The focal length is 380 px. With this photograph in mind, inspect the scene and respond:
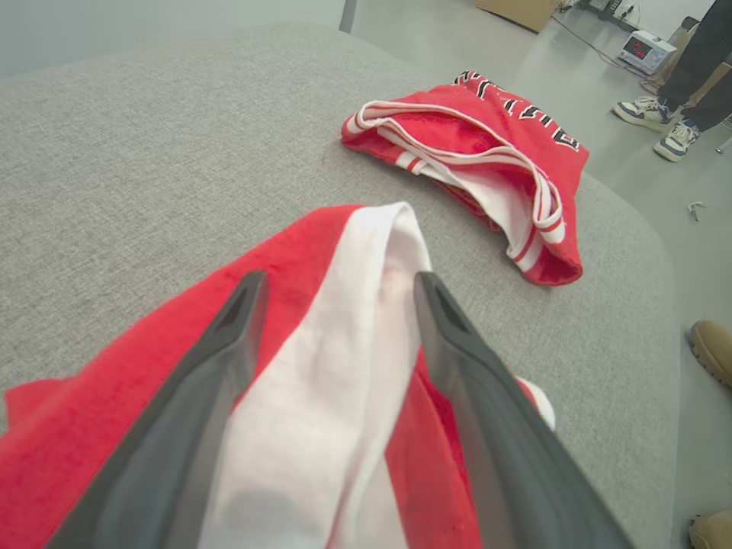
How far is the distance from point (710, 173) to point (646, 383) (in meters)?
1.952

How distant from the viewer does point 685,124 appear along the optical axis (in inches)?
63.71

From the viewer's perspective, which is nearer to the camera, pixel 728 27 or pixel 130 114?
pixel 130 114

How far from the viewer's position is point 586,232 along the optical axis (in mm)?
300

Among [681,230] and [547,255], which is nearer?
[547,255]

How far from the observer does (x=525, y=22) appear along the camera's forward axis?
223.4cm

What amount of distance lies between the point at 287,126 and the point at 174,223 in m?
0.118

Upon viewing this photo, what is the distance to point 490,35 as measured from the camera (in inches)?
78.74

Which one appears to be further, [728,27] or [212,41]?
[728,27]

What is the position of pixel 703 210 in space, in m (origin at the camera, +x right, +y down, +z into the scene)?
(1.189, -0.226, 1.363)

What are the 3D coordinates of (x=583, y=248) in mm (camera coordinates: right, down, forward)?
(159, -19, 284)

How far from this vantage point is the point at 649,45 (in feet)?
8.327

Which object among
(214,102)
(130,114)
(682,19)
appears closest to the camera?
(130,114)

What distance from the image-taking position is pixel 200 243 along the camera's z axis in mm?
163

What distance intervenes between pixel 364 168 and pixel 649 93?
2.744 meters

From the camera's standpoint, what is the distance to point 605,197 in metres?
0.359

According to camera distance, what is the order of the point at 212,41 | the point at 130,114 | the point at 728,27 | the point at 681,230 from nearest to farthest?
the point at 130,114, the point at 212,41, the point at 681,230, the point at 728,27

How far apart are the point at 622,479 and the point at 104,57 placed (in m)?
0.413

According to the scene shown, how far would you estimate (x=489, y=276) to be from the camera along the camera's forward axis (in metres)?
0.224

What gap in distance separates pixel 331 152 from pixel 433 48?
5.710 ft

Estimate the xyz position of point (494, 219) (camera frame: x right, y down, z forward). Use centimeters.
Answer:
(7.6, -3.4, 22.7)

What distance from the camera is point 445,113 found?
0.259 meters

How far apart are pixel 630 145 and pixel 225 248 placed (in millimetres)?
1877
